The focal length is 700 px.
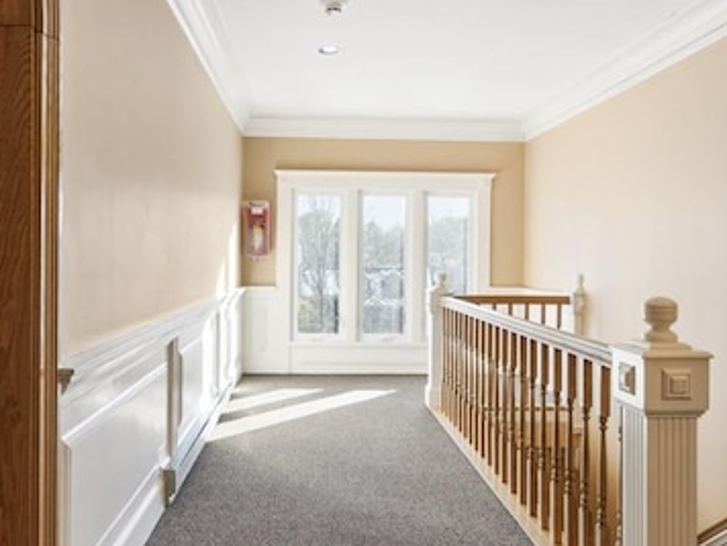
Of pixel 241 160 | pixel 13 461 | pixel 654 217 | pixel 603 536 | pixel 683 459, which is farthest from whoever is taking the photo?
pixel 241 160

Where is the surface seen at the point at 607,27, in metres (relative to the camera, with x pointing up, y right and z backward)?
(1.50, 1.49, -4.32)

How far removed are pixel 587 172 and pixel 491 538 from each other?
3.73 metres

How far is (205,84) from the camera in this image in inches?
174

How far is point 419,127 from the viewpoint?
705 centimetres

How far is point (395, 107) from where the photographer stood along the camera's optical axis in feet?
21.2

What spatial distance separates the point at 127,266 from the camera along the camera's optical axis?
8.27 feet

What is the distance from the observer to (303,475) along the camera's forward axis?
362 cm

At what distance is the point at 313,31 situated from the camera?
14.2 feet

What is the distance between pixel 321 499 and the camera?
3.26m

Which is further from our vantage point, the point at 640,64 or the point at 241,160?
the point at 241,160

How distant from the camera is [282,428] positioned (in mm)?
4640

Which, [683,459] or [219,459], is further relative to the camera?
[219,459]

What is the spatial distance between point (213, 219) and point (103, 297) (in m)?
2.79

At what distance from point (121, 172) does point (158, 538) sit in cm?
146

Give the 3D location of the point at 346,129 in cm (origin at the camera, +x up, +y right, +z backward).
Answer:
(144, -18, -699)

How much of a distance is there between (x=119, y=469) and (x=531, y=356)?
178 centimetres

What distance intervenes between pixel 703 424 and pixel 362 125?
4.22 meters

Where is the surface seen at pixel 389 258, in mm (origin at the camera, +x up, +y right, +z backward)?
(148, 249, -7109)

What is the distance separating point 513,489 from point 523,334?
0.77 m

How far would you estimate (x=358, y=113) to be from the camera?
22.2ft

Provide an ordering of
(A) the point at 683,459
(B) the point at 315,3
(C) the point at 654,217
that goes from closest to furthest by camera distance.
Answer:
(A) the point at 683,459 → (B) the point at 315,3 → (C) the point at 654,217
